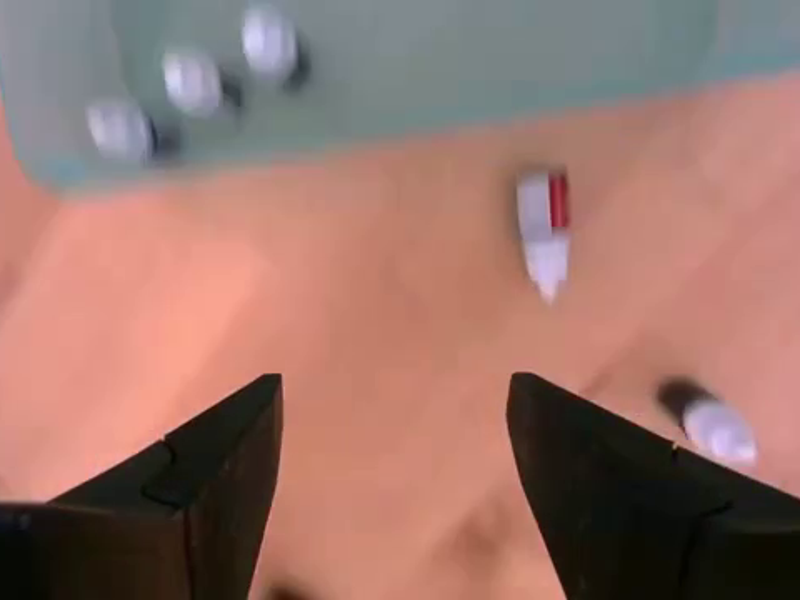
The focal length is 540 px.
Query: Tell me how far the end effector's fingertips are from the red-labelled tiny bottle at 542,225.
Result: Looks like 126 millimetres.
